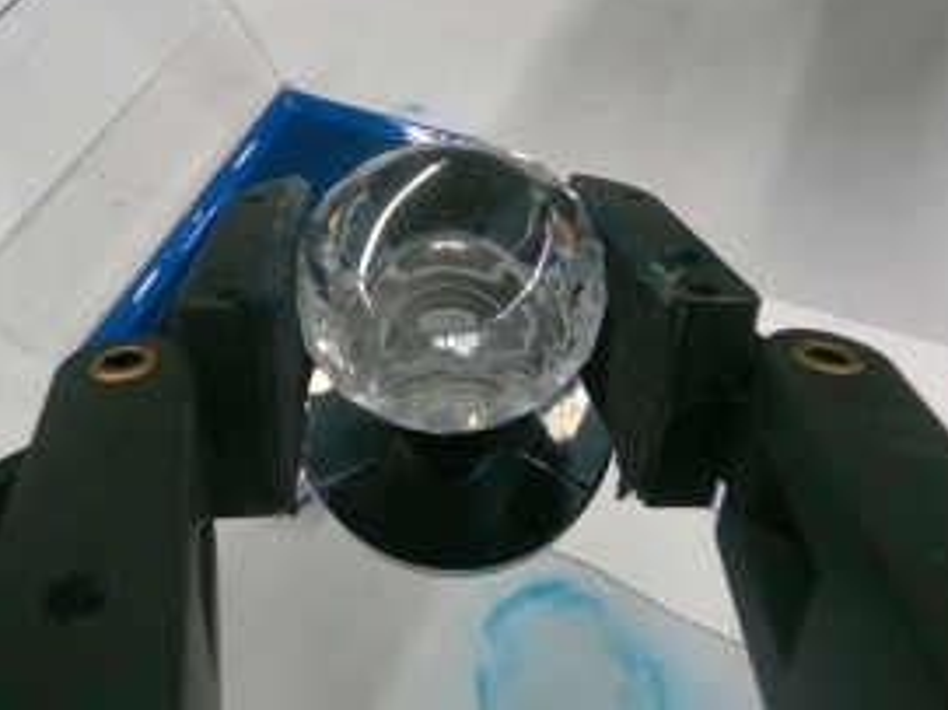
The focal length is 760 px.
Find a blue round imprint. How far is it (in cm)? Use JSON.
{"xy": [564, 659], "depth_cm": 18.9}
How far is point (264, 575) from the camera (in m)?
0.209
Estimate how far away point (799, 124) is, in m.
0.277
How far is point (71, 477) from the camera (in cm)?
6.2
